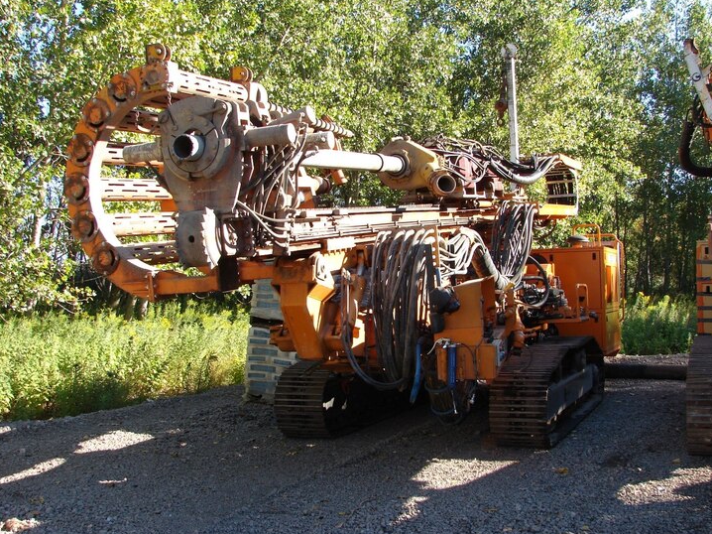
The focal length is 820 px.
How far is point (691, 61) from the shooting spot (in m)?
8.53

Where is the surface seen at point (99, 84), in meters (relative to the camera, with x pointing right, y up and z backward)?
(-3.79, 2.69, -12.18)

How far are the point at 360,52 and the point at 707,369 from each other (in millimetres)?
12600

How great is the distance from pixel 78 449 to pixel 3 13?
6.81 meters

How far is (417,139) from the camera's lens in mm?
19170

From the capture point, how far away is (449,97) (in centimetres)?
2261

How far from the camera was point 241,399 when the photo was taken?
11.2 m

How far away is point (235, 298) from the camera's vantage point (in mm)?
22206

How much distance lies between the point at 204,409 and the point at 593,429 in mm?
4758

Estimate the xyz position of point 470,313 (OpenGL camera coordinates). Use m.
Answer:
(1.02, -0.41, -7.31)

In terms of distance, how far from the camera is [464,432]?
889 centimetres

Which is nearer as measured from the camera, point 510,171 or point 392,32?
point 510,171

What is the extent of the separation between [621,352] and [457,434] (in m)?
8.76

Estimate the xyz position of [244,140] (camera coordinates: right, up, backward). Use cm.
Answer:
(-83, 94, -613)

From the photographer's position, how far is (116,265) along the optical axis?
6.89m

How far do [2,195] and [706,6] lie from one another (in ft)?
95.4

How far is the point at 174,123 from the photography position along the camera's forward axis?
627cm

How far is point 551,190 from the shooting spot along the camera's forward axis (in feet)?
40.2

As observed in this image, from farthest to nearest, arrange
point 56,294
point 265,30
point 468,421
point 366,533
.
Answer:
1. point 265,30
2. point 56,294
3. point 468,421
4. point 366,533

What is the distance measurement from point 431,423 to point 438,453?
139 cm

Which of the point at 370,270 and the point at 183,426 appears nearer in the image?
the point at 370,270

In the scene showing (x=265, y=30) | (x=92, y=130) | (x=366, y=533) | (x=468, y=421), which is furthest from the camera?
(x=265, y=30)

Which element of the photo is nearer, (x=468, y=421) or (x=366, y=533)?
(x=366, y=533)
